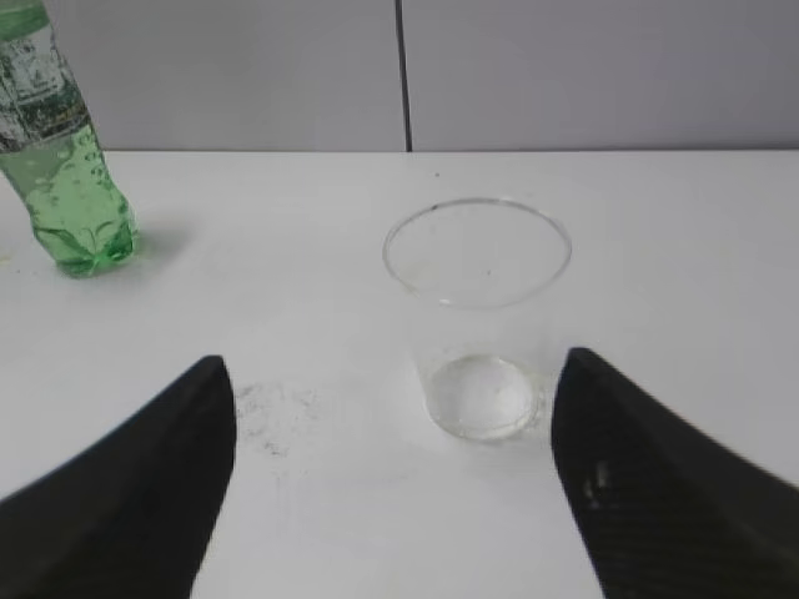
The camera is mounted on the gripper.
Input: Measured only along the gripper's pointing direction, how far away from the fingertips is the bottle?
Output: About 10.2 in.
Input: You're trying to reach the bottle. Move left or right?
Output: Left.
